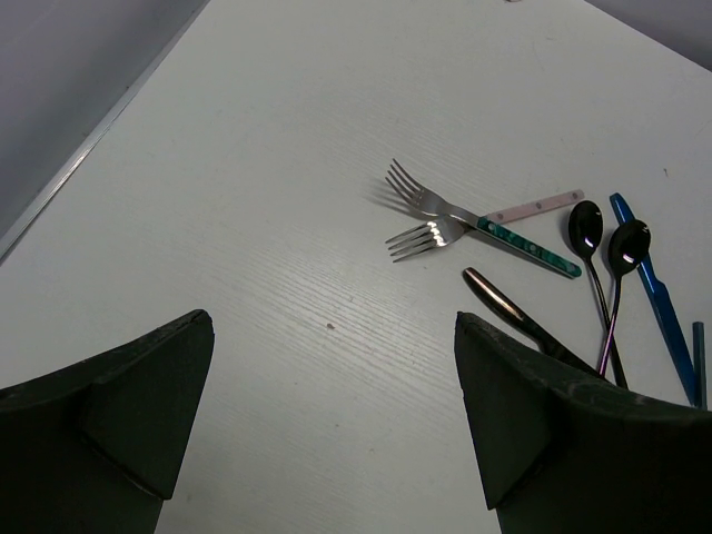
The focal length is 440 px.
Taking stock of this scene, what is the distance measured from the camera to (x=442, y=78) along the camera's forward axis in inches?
17.79

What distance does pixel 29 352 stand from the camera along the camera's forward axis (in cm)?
32.5

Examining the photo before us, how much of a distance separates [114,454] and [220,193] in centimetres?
31.7

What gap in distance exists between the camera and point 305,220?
387 millimetres

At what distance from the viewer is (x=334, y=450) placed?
343 mm

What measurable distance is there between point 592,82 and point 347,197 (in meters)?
0.322

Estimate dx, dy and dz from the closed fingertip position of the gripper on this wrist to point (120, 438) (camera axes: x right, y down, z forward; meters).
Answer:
(-0.042, 0.018, -0.059)

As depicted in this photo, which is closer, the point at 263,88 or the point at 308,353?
the point at 308,353

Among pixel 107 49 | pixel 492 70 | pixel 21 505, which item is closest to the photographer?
pixel 21 505

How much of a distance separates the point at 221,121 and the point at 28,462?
0.377m

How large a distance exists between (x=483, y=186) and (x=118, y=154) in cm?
33.5

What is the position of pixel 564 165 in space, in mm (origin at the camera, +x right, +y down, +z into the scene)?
(225, -110, 450)

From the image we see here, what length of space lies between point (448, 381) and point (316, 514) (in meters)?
0.149

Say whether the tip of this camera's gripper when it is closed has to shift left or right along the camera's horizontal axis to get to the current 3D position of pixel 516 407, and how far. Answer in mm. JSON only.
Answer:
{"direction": "right", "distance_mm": 42}

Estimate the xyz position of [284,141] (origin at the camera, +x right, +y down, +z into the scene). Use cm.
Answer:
(-5.8, -11.9, 40.3)

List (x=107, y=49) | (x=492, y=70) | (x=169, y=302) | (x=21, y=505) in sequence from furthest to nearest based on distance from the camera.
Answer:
(x=492, y=70) > (x=107, y=49) > (x=169, y=302) > (x=21, y=505)

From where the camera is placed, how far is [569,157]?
0.454 m

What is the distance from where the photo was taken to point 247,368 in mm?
347

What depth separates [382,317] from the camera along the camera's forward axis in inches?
14.82

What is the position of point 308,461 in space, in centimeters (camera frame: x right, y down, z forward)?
(-3.0, 14.8, 33.8)

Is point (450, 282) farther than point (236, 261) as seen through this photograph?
Yes

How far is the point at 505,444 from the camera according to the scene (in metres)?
0.100

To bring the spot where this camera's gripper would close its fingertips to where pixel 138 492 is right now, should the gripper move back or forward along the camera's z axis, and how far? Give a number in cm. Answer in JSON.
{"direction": "back", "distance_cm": 5.0}

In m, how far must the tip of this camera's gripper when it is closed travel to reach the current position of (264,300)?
0.223

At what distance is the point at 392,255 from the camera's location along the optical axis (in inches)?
15.40

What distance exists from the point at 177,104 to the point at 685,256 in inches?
20.74

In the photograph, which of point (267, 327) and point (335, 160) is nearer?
point (267, 327)
